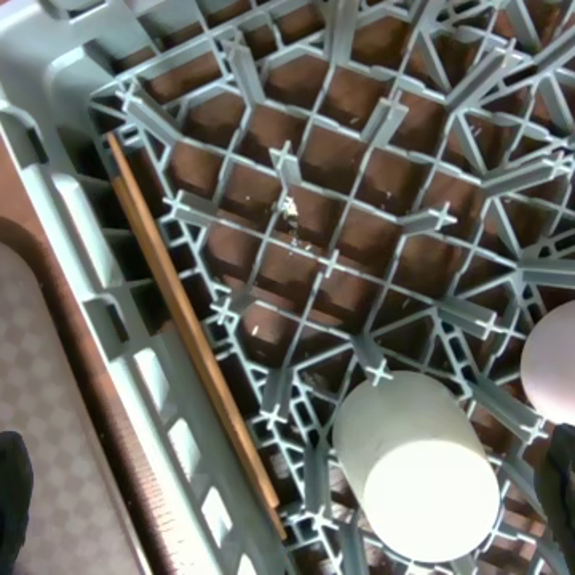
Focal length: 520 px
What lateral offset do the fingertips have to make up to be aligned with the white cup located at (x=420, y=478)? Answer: Just about 0.061m to the right.
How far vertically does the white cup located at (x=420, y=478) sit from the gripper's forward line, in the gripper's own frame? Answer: Nudge it 0.095m down.
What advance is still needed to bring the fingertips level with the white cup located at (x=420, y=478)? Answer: 0.094m forward.
